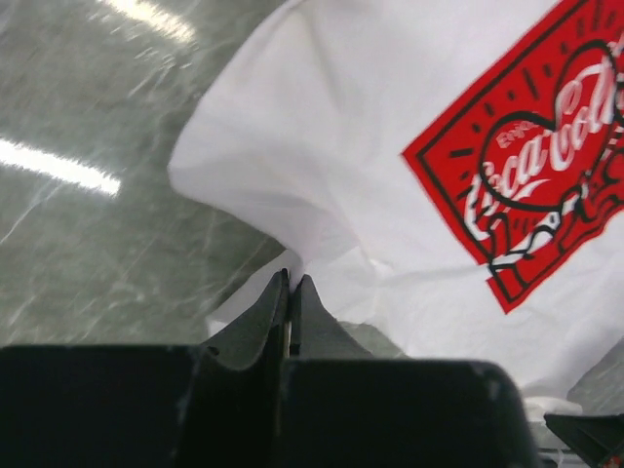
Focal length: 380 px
Q1. So is the point at (80, 322) further from the camera than 8 in, would you say? Return a boolean.
A1. true

Q2. What's the 3D distance the point at (80, 322) to the point at (448, 98)? In inches, please. Tell me briefly.
A2. About 12.9 in.

Q3. Roughly how far is the point at (211, 42) from the point at (606, 175) in the actual scene? In inches, please. Tell me briefly.
A3. Roughly 16.3 in in a straight line.

Q4. The point at (211, 42) — depth? In inches, please. Tell me briefly.
A4. About 9.2 in.

Q5. Which is closer: the point at (606, 175), the point at (215, 172)? Tell me briefly.
A5. Should be the point at (215, 172).

Q6. Which lies at the greater depth: the point at (40, 182) or the point at (448, 98)? Answer in a sentence.
A6. The point at (448, 98) is more distant.

Q7. Give me the depth of the point at (427, 332). In inches, please. Answer in a sentence.
A7. It's about 15.8 in away.

Q8. Find the distance between the point at (215, 172) and the point at (427, 332). In inches, please. Answer in a sentence.
A8. I'd say 10.8 in.

